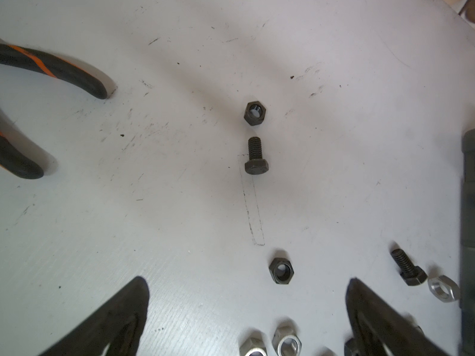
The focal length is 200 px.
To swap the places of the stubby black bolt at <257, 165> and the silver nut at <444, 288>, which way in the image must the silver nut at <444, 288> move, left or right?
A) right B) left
B
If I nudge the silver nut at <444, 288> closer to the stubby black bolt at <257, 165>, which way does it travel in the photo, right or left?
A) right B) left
B
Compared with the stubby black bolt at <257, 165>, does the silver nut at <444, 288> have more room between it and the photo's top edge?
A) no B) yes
B
